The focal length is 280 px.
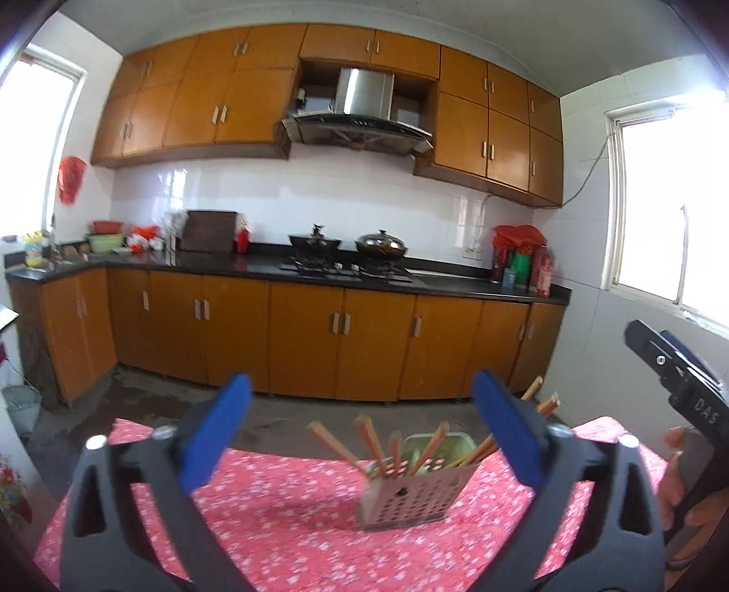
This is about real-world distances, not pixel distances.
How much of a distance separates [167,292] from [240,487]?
1.386m

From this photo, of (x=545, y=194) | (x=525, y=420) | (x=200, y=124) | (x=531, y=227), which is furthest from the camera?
(x=531, y=227)

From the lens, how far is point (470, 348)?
161.8cm

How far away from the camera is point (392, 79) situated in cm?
142.5

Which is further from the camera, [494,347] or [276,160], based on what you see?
[276,160]

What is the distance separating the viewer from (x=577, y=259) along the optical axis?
156.3cm

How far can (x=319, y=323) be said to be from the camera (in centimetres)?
146.6

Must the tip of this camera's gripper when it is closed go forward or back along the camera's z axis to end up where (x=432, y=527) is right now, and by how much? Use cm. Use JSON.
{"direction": "forward", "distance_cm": 17.2}

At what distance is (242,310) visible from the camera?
139.4cm

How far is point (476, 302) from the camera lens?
1.547 metres

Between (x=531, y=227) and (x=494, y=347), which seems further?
(x=531, y=227)

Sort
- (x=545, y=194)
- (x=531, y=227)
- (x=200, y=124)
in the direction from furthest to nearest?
(x=531, y=227), (x=545, y=194), (x=200, y=124)

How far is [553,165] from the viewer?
5.300 feet

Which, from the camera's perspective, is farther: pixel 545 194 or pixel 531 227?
pixel 531 227

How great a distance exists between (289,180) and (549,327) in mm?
2121

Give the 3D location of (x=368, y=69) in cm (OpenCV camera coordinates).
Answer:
(3.6, -148.8, 138.1)

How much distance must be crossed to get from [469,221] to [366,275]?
1.047 metres

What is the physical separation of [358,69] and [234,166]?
1.111 meters

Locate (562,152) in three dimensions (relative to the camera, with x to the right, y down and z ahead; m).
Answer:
(1.594, -1.158, 1.595)

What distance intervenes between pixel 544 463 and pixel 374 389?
1630 mm

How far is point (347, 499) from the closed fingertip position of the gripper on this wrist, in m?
0.354

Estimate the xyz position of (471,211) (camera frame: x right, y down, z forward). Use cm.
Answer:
(85.4, -67.3, 202.2)

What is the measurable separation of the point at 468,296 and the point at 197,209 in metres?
1.979

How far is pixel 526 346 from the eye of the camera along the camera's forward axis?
1.670 metres

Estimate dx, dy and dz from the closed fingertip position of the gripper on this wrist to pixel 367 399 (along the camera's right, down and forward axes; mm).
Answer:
(25, 587, 1497)

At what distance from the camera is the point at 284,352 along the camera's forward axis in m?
1.482

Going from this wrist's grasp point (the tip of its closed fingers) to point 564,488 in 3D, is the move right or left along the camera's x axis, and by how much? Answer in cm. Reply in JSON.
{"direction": "right", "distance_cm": 5.0}
